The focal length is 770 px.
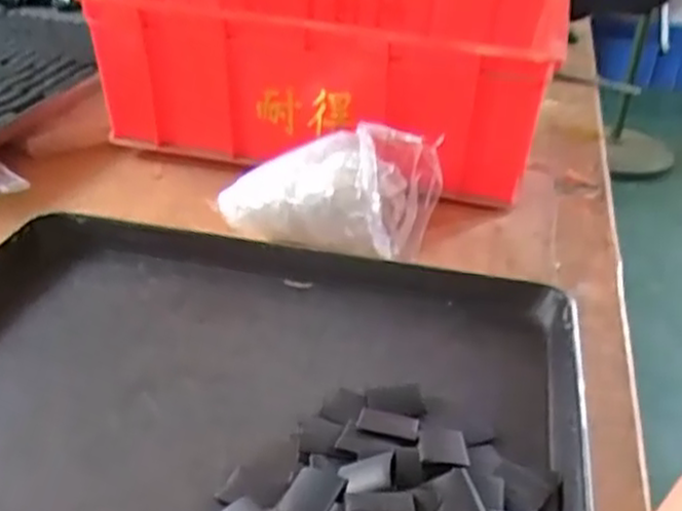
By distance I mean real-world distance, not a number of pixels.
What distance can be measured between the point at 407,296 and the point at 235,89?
25.3 centimetres

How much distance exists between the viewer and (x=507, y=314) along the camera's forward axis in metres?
0.522

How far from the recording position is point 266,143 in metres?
0.687

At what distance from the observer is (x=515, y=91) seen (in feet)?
2.011

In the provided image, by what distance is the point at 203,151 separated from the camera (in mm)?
703

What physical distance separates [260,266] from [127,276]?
0.094 m

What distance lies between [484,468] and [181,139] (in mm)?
437

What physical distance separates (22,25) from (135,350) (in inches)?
24.66

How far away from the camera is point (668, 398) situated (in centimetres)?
168.2

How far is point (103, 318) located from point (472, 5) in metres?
0.616

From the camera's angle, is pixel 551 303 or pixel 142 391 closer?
pixel 142 391

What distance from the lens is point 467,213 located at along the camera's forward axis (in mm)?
660

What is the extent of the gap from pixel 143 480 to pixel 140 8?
40.4 centimetres

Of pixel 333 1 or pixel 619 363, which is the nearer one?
pixel 619 363

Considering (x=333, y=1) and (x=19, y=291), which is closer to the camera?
(x=19, y=291)

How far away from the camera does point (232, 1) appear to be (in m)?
0.916

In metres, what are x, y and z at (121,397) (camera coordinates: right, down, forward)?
(-0.126, 0.082, 0.439)

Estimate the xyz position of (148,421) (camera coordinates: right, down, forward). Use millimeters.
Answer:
(-107, 92, 425)

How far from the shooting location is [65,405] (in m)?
0.429

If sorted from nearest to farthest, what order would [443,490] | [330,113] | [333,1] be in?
[443,490]
[330,113]
[333,1]

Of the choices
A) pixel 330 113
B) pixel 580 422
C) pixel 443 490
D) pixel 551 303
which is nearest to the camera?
pixel 443 490

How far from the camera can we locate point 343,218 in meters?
0.541

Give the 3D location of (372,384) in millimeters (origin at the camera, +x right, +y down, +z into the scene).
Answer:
(18, 76, 450)
